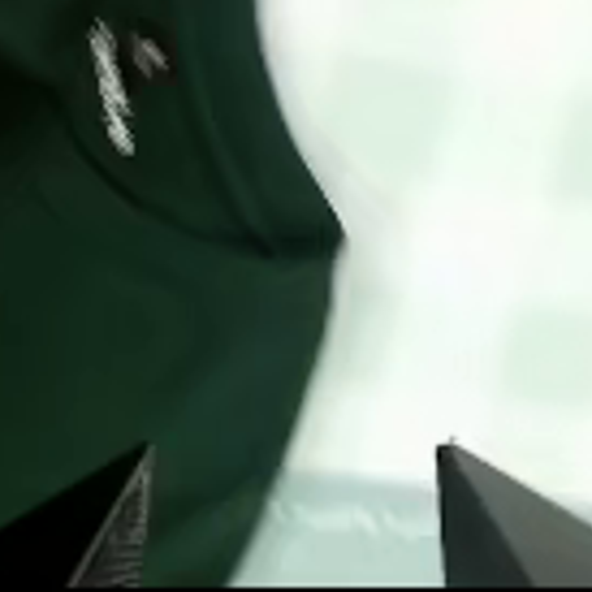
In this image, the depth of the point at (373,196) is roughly 34 cm.
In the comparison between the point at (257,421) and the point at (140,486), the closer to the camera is the point at (140,486).
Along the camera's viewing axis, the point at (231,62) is 33 cm out.
